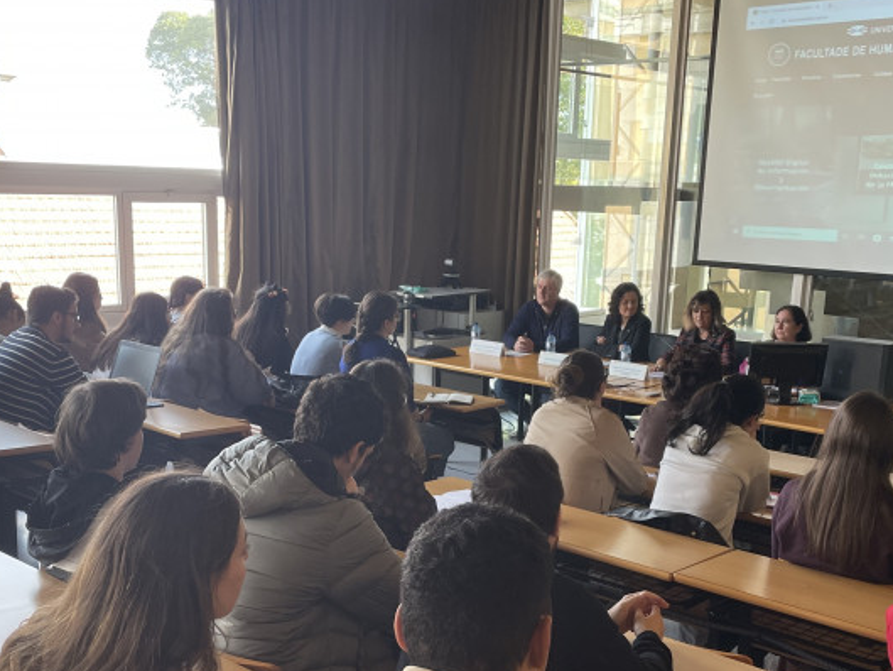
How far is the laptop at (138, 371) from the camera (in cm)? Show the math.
Edges: (159, 346), (146, 393)
Actual size ≈ 23.4 cm
Size in the image = √((159 - 146)² + (393 - 346)²) = 49 px
Focal length ≈ 1040 px
Depth = focal length × actual size / size in the image = 1040 × 23.4 / 49 = 496.7 cm
